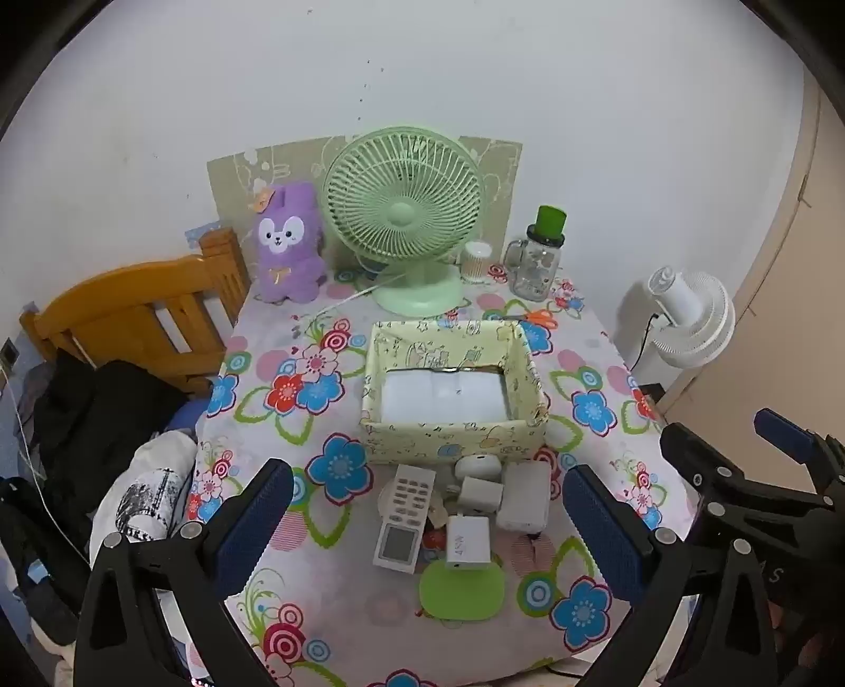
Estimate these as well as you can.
**Suppose a haze effect is added that grows stronger toward the bottom of the picture; which of the white remote or the green desk fan looks hazier?
A: the white remote
B: the green desk fan**
A: the white remote

**Is a small cleared corner of the counter enough for the white remote if it's enough for the green desk fan?
A: no
B: yes**
B: yes

**Along a one-metre shelf, which could you line up more of, end to end: the green desk fan or the white remote?
A: the white remote
B: the green desk fan**
A: the white remote

